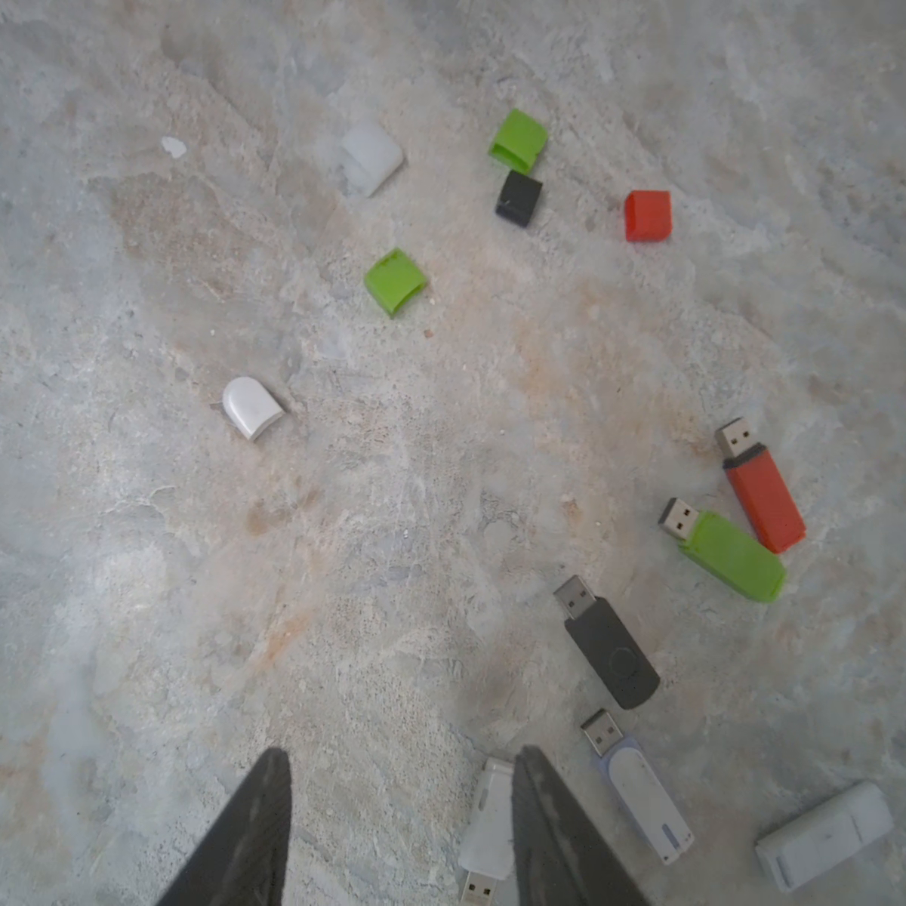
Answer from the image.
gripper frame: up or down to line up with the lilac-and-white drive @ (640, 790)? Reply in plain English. For pointing at the lilac-and-white drive @ (640, 790), the required vertical shift in gripper coordinates is down.
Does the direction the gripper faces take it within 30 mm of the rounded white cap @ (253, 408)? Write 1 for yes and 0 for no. 0
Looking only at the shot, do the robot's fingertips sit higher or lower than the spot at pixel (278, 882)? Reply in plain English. The robot's fingertips are higher in the shot.
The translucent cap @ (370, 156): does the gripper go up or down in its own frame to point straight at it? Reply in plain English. In gripper coordinates, pointing straight at the translucent cap @ (370, 156) requires the gripper to move up.
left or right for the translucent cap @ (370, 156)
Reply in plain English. To reach the translucent cap @ (370, 156), the hand has to go left.
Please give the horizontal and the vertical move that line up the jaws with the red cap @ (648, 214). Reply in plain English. To aim the arm at the red cap @ (648, 214), jog it 104 mm right and 86 mm up.
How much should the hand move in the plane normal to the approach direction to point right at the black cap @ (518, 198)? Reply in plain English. The in-plane displacement from the gripper axis to the black cap @ (518, 198) amounts to 47 mm right and 91 mm up.
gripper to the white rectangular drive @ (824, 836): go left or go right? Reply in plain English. The white rectangular drive @ (824, 836) lies to the gripper's right.
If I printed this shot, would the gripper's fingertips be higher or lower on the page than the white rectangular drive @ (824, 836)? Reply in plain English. The gripper's fingertips are higher in the shot.
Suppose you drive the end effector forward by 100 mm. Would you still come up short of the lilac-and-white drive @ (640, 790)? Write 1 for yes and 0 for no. 0
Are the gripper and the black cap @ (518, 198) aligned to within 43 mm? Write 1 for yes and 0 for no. 0
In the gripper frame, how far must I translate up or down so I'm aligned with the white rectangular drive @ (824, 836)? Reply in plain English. For the arm to point straight at the white rectangular drive @ (824, 836), its up/down shift in the gripper's frame is 127 mm down.
